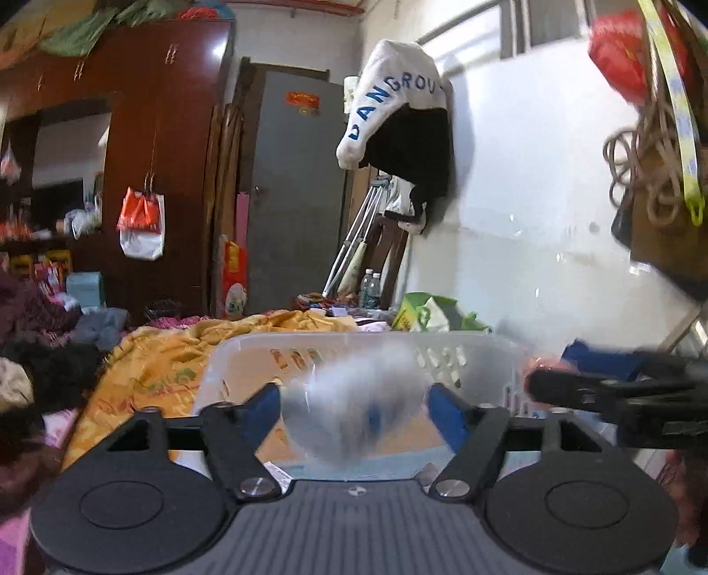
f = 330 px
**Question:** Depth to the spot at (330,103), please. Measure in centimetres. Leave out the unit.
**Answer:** 222.6

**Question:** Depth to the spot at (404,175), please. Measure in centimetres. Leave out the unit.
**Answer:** 115.6

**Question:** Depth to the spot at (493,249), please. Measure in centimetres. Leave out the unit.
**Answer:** 101.8

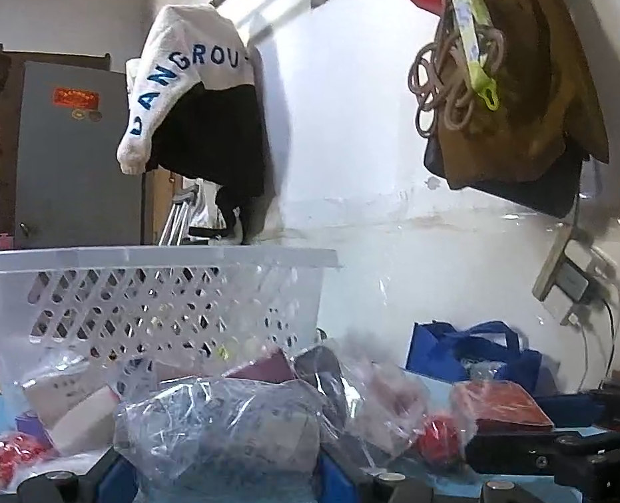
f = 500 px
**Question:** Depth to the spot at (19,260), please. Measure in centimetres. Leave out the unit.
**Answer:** 26.8

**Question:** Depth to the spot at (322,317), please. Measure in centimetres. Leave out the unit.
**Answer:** 131.1

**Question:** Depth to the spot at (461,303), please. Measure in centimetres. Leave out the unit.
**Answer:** 93.2

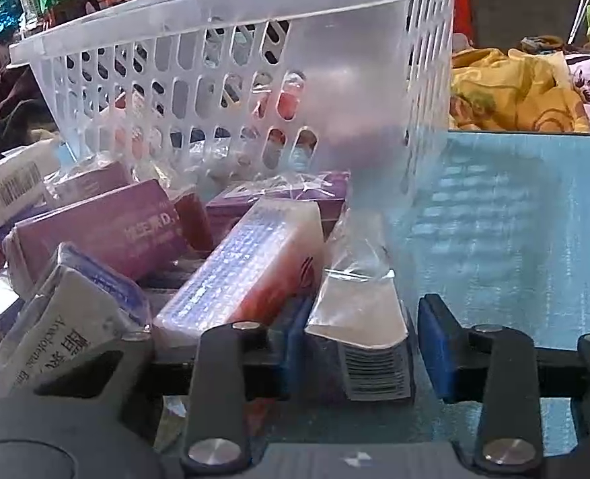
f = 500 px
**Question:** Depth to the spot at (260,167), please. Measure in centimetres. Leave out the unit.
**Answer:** 24.2

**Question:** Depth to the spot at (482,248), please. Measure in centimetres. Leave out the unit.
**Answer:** 21.8

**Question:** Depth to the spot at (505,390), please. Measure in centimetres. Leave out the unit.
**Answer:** 7.1

